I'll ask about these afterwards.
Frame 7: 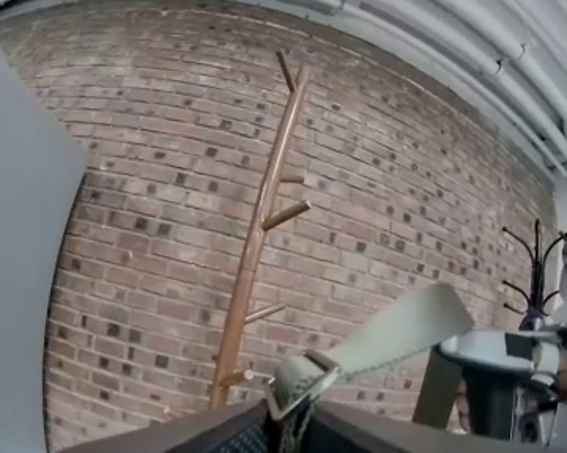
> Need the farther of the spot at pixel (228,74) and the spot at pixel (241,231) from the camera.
The spot at pixel (228,74).
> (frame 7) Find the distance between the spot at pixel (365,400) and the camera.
Roughly 67.7 cm.
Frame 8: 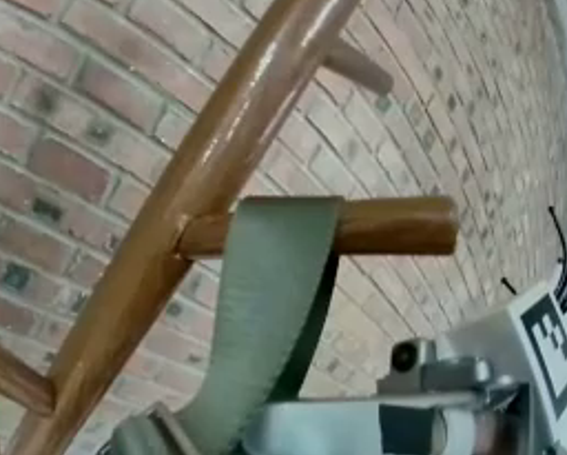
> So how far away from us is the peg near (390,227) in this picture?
Roughly 11.0 cm.
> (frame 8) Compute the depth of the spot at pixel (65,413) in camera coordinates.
Roughly 11.1 cm.
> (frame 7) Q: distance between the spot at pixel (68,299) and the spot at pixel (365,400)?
Roughly 110.1 cm.
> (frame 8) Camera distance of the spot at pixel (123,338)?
Roughly 12.4 cm.
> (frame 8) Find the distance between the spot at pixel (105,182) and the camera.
Roughly 41.4 cm.
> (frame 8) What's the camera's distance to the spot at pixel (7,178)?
Roughly 33.0 cm.
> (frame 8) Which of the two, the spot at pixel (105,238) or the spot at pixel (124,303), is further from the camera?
The spot at pixel (105,238).
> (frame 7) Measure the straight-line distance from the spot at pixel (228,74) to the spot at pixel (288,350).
Roughly 104.5 cm.
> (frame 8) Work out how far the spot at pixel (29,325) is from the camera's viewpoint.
Roughly 37.6 cm.
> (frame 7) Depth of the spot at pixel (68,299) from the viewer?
Roughly 59.1 cm.
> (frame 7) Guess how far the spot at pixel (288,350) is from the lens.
Roughly 68.2 cm.
